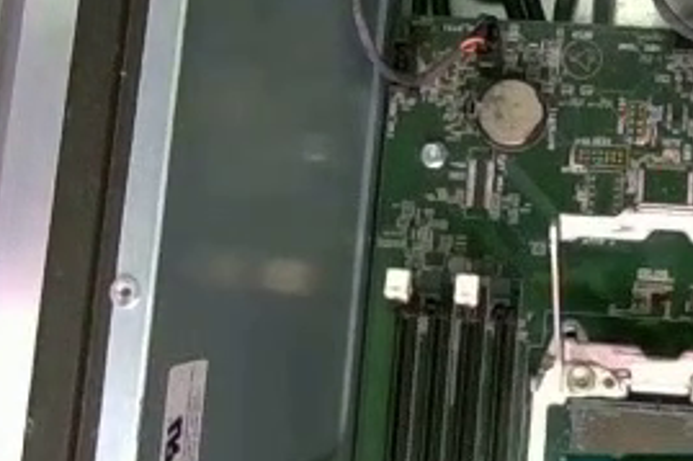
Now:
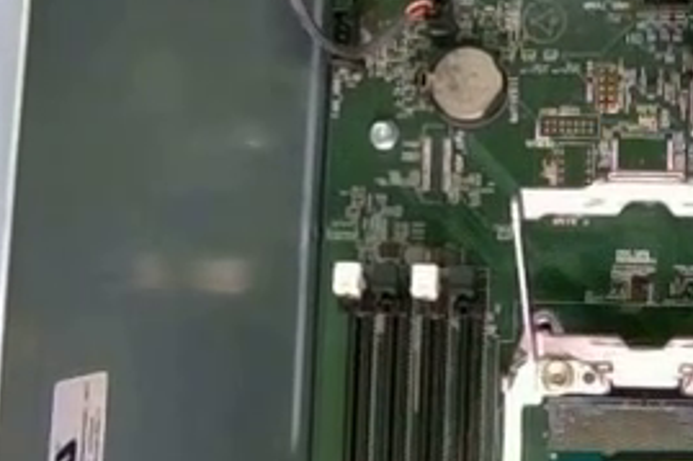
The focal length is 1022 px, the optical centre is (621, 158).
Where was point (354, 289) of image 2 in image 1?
[403, 294]
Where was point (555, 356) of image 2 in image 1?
[579, 362]
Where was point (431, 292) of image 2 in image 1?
[472, 299]
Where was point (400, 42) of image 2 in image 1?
[452, 72]
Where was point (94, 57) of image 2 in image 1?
[212, 94]
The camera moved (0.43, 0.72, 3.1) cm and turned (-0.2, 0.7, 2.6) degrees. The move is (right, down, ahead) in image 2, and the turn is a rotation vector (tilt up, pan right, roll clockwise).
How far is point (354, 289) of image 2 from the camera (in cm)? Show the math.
Same point in image 1: (403, 294)
Lens distortion: small
With the camera's turn undone = (403, 294) rotated by (0.2, -0.7, -2.6) degrees = (396, 301)
Disparity in x = 396 − 354 = 42 px
Pixels from centre = 396 − 621 = -225 px
Depth = (focal length × move right − pixels from centre × move ahead) / disparity = (1022 × 0.43 − (-225) × 3.1) / 42 = (439.46 − (-697.5)) / 42 = 1136.96 / 42 = 27.1 cm
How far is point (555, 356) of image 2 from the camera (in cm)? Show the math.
Same point in image 1: (579, 362)
Lens distortion: small
With the camera's turn undone = (579, 362) rotated by (0.2, -0.7, -2.6) degrees = (576, 360)
Disparity in x = 576 − 555 = 21 px
Pixels from centre = 576 − 621 = -45 px
Depth = (focal length × move right − pixels from centre × move ahead) / disparity = (1022 × 0.43 − (-45) × 3.1) / 21 = (439.46 − (-139.5)) / 21 = 578.96 / 21 = 27.6 cm
